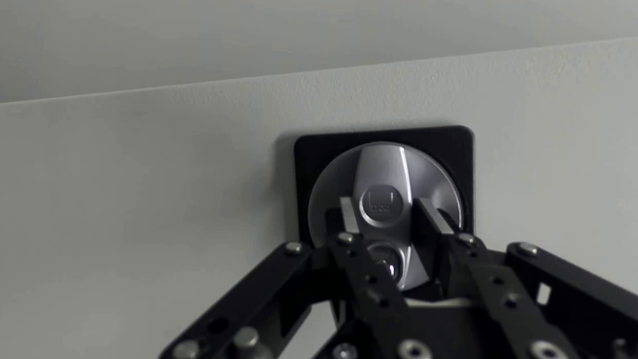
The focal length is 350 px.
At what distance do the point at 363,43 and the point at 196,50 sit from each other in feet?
0.561

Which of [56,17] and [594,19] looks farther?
[56,17]

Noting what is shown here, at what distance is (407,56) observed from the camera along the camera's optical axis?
12.24 inches

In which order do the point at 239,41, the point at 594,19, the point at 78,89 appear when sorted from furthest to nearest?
1. the point at 78,89
2. the point at 239,41
3. the point at 594,19

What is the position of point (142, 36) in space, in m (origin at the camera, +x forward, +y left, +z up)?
(0.376, 0.191, 0.155)

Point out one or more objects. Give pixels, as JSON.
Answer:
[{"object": "square black plate", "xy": [456, 146]}]

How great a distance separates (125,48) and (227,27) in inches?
4.74

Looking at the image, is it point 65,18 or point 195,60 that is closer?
point 195,60

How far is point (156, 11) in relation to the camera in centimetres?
37.6

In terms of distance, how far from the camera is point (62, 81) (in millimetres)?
391

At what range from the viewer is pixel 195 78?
355 millimetres

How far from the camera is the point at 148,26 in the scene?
375 mm

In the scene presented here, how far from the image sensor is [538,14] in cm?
29.1

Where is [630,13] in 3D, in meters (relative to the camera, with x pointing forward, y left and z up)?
(0.276, -0.243, 0.130)

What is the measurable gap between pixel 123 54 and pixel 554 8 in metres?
0.415

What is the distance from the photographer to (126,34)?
0.381 m

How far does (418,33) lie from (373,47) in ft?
0.133

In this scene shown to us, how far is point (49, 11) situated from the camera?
0.409m
